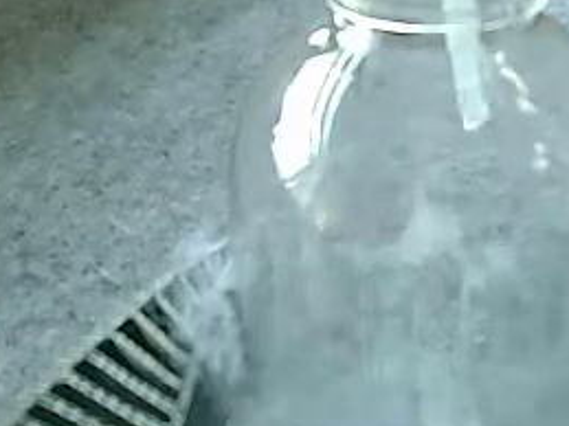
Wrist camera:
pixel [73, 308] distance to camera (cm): 32.1
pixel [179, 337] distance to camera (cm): 11.3
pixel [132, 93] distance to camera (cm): 41.9
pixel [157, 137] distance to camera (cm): 38.9
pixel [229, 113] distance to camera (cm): 39.4
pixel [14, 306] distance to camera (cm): 32.8
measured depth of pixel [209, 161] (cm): 37.0
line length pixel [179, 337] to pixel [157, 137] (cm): 28.2
